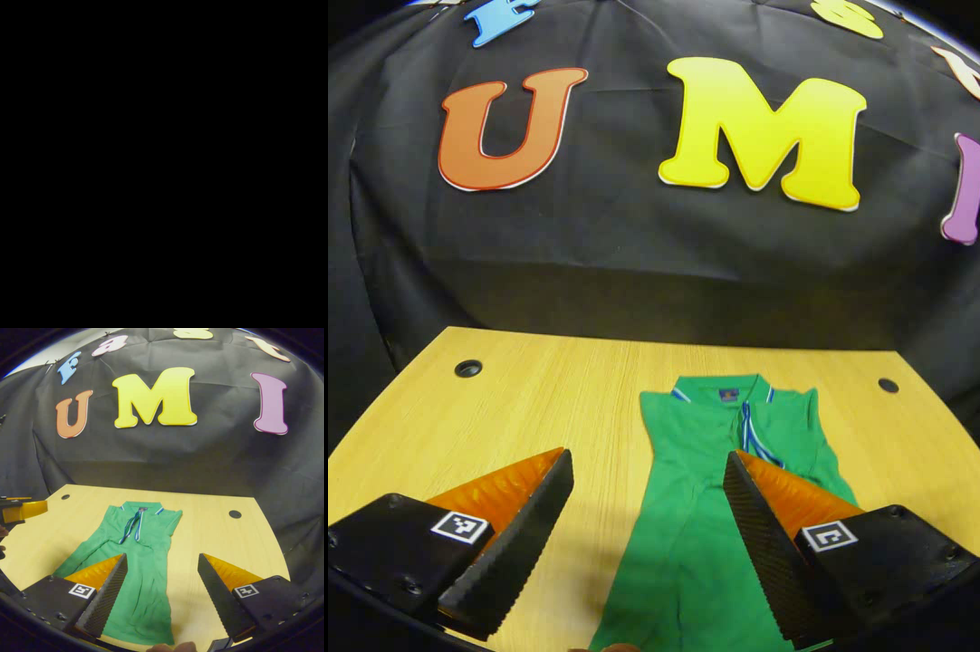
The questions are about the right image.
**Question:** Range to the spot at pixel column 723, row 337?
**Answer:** ~51.9 centimeters

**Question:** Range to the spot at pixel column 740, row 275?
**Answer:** ~43.8 centimeters

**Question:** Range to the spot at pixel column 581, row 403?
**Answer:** ~40.5 centimeters

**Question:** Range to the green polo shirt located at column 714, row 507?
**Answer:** ~24.7 centimeters

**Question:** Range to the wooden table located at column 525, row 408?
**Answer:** ~38.8 centimeters

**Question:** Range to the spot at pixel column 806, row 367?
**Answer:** ~49.7 centimeters

